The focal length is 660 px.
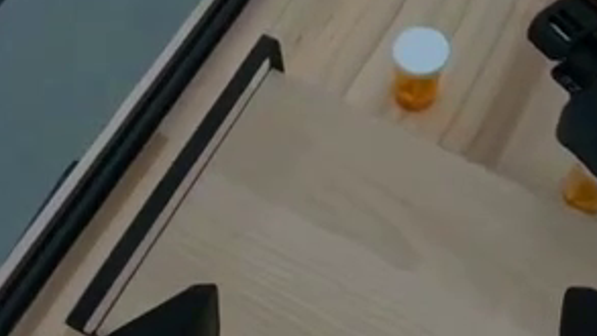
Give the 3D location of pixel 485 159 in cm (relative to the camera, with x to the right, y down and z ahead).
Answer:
(16.1, -0.7, 55.7)

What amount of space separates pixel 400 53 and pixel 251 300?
252 mm

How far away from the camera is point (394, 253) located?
0.376 metres

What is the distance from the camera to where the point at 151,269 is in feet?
1.255

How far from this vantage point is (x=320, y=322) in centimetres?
36.3

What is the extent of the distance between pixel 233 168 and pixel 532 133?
291 millimetres

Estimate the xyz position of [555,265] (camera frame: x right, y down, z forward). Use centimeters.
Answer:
(14.7, 5.6, 36.5)

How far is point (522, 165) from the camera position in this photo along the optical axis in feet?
1.809

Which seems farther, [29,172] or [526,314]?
[29,172]

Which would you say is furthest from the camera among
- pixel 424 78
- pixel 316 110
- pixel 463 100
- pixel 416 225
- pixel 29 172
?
pixel 29 172

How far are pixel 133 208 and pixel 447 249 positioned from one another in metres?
0.290

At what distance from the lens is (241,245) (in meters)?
0.386

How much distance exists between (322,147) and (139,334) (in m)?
0.329

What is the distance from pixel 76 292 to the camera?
21.01 inches

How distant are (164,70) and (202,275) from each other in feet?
0.889

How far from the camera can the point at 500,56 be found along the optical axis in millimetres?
599

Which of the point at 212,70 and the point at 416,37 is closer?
the point at 416,37

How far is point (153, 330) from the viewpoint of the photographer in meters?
0.085

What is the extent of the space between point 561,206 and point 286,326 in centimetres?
17.6

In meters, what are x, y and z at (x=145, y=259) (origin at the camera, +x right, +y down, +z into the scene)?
(-0.087, 0.053, 0.385)

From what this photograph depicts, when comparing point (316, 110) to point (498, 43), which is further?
point (498, 43)

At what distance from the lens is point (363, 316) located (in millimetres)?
362

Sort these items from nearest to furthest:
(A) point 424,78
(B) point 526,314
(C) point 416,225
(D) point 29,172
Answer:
1. (B) point 526,314
2. (C) point 416,225
3. (A) point 424,78
4. (D) point 29,172
